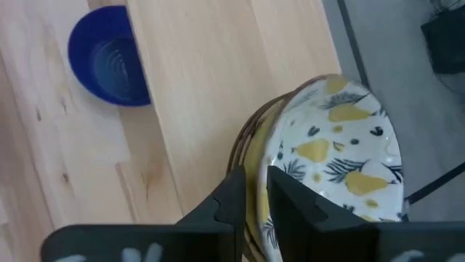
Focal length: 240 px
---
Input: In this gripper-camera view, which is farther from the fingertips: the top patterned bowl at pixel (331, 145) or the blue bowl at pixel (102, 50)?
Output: the blue bowl
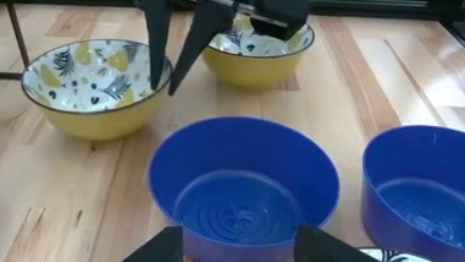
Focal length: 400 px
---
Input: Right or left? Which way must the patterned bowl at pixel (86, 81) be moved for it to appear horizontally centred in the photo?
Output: right
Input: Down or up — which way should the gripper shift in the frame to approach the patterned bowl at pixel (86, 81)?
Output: up
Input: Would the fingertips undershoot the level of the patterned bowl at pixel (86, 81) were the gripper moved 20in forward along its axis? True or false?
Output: false
